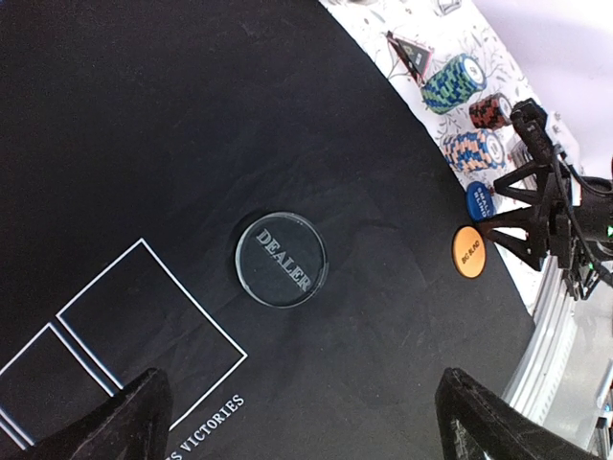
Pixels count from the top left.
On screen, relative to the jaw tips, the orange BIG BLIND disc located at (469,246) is higher.
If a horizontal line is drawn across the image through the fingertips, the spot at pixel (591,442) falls below it.
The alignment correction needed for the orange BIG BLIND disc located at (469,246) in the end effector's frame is 16cm to the right and 5cm down.
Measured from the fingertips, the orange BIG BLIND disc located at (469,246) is 25cm away.
